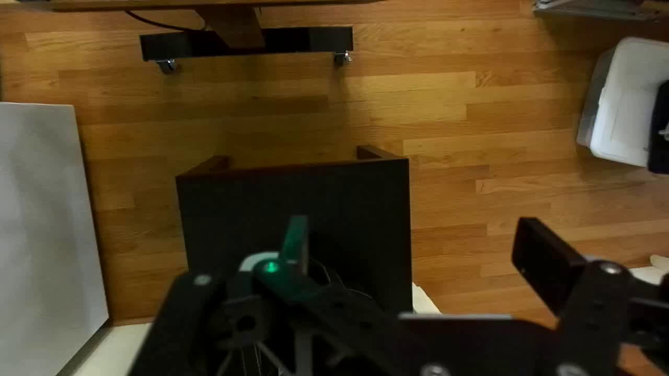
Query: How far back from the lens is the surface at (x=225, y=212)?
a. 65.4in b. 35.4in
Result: b. 35.4in
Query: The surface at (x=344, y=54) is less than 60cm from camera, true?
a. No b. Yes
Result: a. No
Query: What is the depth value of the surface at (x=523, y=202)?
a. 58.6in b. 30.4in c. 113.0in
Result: a. 58.6in
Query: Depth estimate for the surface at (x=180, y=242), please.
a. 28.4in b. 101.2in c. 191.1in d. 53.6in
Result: d. 53.6in
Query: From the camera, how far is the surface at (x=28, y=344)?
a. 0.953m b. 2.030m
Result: a. 0.953m
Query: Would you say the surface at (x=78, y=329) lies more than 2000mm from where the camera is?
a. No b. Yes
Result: a. No
